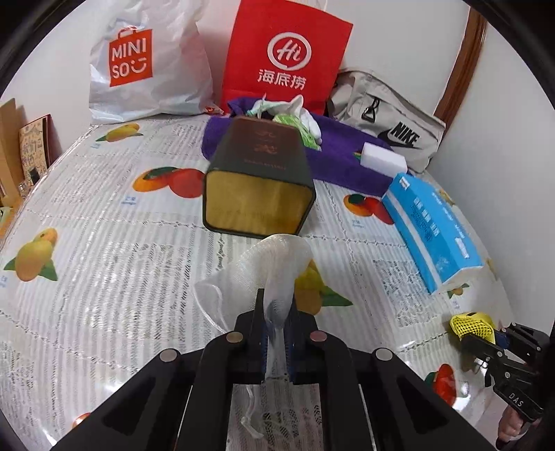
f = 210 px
foreground pick, the point at [203, 254] vs the point at [176, 308] - The point at [176, 308].
larger camera distance the point at [251, 326] or the point at [335, 405] - The point at [251, 326].
straight-line distance the point at [335, 405] to the point at [412, 94] - 809mm.
the point at [412, 94] distance from viewpoint - 467mm.
